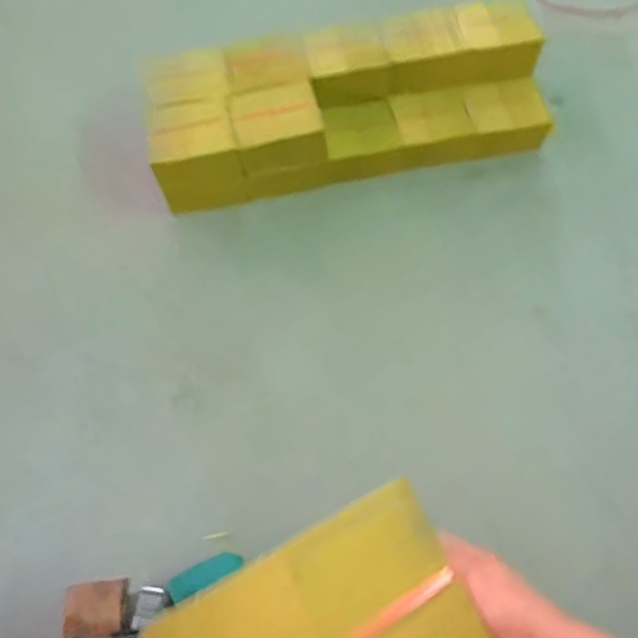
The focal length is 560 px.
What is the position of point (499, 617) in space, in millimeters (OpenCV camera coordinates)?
(127, 210, 384)

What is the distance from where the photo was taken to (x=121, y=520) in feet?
4.04

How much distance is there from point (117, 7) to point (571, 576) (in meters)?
2.18

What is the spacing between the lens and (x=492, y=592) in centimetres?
39.4

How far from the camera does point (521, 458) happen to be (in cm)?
138.3

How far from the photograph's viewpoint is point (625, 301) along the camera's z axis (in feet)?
4.66

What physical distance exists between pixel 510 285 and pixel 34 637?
1.35 m

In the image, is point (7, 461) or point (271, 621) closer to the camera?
point (271, 621)

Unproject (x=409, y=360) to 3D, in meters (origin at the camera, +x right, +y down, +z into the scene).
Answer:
(0.246, 0.114, 1.497)

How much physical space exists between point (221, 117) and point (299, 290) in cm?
46.3

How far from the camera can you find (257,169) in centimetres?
138.6

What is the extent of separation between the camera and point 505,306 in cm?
147.5

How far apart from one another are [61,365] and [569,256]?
1.32 metres

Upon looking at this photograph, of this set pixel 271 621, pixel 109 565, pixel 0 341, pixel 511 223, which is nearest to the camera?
pixel 271 621

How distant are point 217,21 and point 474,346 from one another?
1.47m

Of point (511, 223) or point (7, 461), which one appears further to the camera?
point (511, 223)

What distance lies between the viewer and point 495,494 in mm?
1371

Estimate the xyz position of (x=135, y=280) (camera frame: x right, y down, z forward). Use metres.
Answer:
(-0.466, -0.097, 1.435)

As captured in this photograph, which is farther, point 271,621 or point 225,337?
point 225,337

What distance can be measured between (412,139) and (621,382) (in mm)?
826

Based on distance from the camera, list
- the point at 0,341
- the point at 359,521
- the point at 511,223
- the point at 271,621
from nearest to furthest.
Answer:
the point at 271,621
the point at 359,521
the point at 0,341
the point at 511,223

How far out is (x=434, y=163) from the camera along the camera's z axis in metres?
1.48

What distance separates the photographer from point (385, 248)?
4.967 feet
